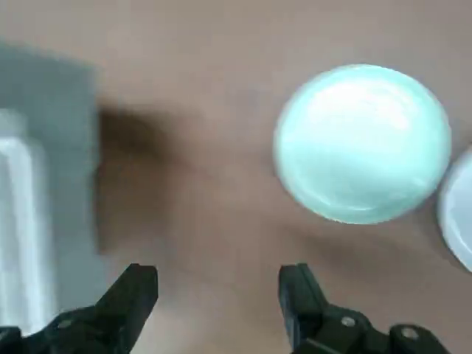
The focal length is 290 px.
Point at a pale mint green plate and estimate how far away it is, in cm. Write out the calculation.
Location: (363, 136)
Opposite edges: (362, 65), (362, 223)
Span in pixels = 223 − 65 = 158 px
True span ≈ 18.8 cm
Distance from the camera = focal length × true span / span in pixels = 290 × 18.8 / 158 = 34.5 cm
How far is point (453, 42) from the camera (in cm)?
29.6
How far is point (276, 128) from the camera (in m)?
0.383
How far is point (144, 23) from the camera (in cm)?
43.6
